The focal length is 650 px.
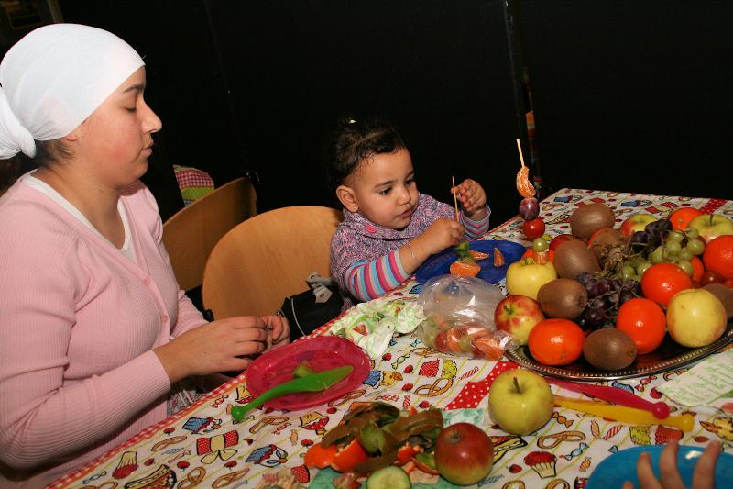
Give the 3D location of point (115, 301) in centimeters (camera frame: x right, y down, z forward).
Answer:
(-59, 13, 151)

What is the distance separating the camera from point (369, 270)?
186 cm

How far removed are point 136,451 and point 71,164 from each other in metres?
0.69

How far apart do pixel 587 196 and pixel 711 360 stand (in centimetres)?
101

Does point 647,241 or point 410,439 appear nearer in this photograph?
point 410,439

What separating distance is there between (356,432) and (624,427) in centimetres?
43

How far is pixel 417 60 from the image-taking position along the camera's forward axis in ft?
11.1

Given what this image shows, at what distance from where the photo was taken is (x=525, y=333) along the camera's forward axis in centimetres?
131

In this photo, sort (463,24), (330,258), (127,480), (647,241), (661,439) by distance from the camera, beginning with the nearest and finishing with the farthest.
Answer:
(661,439)
(127,480)
(647,241)
(330,258)
(463,24)

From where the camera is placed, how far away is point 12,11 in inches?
209

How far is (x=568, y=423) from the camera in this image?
109 cm

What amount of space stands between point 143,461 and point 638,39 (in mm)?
2521

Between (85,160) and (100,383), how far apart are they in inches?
20.7

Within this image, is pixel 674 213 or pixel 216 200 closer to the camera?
pixel 674 213

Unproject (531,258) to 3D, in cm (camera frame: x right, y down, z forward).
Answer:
(38, 3, 147)

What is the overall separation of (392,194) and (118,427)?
104 centimetres

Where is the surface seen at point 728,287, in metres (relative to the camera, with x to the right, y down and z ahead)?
(0.71, 0.08, 1.27)

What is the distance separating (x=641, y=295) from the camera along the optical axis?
1.31 m

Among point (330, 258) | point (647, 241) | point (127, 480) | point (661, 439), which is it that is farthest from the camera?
point (330, 258)

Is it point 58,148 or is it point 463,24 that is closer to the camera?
point 58,148

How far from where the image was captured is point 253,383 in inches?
55.1

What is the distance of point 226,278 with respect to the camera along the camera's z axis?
6.97 ft

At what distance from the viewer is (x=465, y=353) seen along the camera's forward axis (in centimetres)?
136
